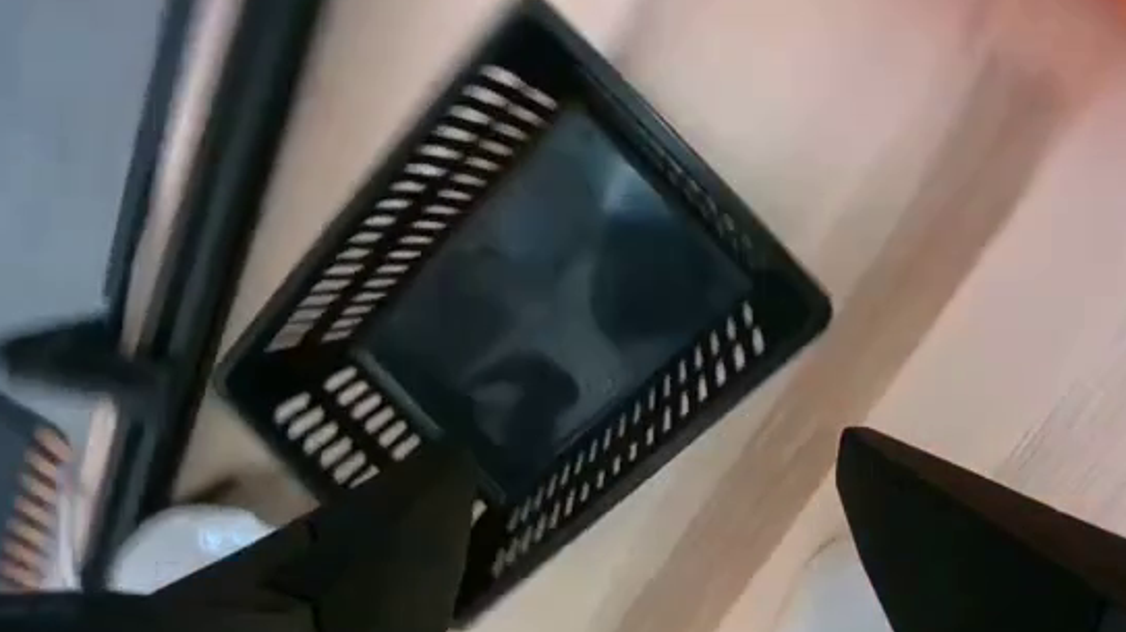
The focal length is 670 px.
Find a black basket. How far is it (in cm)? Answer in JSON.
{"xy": [345, 423], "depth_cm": 23.9}
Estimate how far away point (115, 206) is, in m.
0.259
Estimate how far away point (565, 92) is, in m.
0.203
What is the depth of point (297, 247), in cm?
24.6
